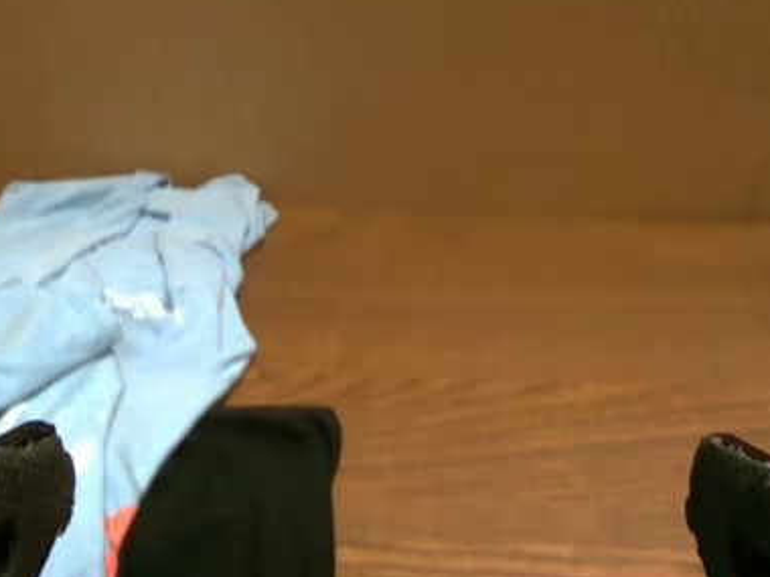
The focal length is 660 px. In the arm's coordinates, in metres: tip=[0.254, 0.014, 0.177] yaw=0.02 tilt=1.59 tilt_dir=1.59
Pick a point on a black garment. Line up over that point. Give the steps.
Black garment: at (232, 527)
Going straight down, the gripper lands: below the image
Gap right in the image ≈ -0.057 m
Gap up in the image ≈ 0.131 m
Image right, in the arm's axes = (cos(yaw), sin(yaw)) = (cos(0.02), sin(0.02)) = (1.000, 0.020)
Image up, in the arm's axes = (-sin(yaw), cos(yaw)) = (-0.020, 1.000)
Move = gap right · image right + gap up · image up = -0.057 · (1.000, 0.020) + 0.131 · (-0.020, 1.000) = (-0.060, 0.130) m
Target = tip + move = (0.254, 0.014) + (-0.060, 0.130) = (0.194, 0.144) m
Length of the move = √((-0.060)² + 0.130²) = 0.143 m
Lined up before moving (within 0.02 m)? 0.143 ≥ 0.02, so no
